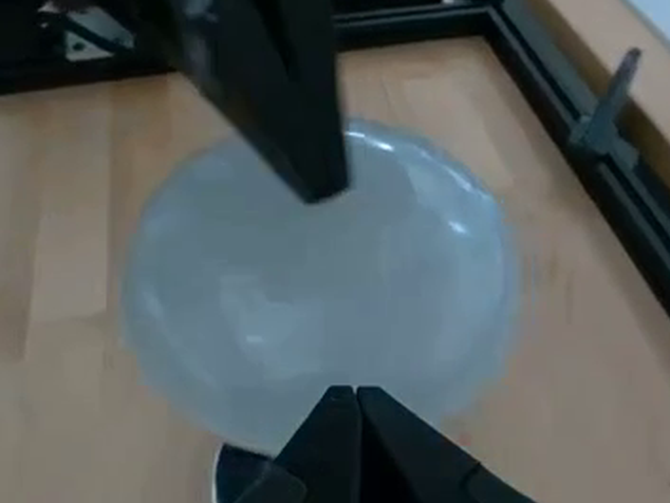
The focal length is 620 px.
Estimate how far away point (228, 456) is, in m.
0.283
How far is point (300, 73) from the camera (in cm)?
13.5
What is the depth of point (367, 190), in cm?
15.2
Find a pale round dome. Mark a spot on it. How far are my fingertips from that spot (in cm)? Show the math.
Where the fingertips would meet: pixel (354, 410), depth ≈ 10.9 cm
Pale round dome: pixel (295, 298), depth ≈ 14.8 cm
Ahead = object depth - fingertip depth = 14.8 - 10.9 = 3.9 cm
Right of the fingertips ≈ -1.0 cm
Down from the fingertips ≈ -2.0 cm
Total distance = sqrt(ahead^2 + right^2 + down^2) = sqrt(3.9^2 + (-1.0)^2 + (-2.0)^2) = 4.5 cm
